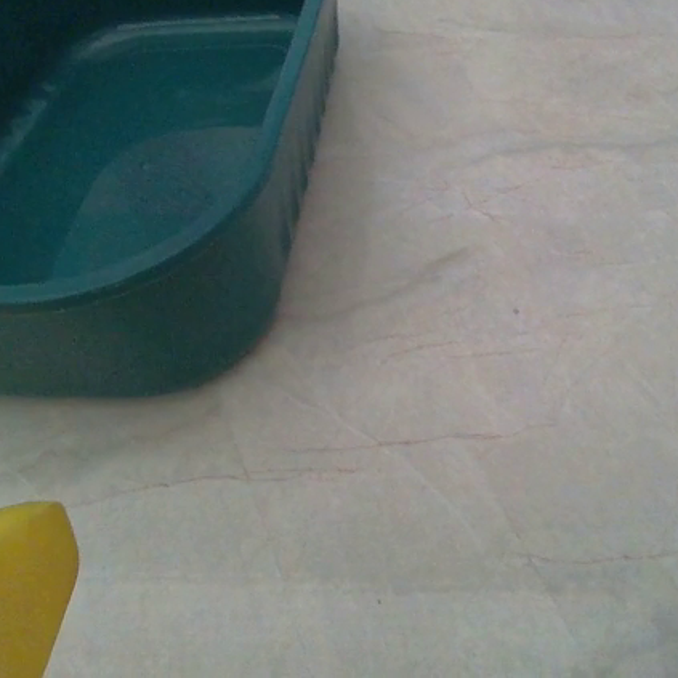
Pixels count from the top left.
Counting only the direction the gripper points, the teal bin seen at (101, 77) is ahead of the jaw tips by 25.4 centimetres.
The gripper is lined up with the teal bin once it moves 13.8 centimetres left and 3.3 centimetres up.
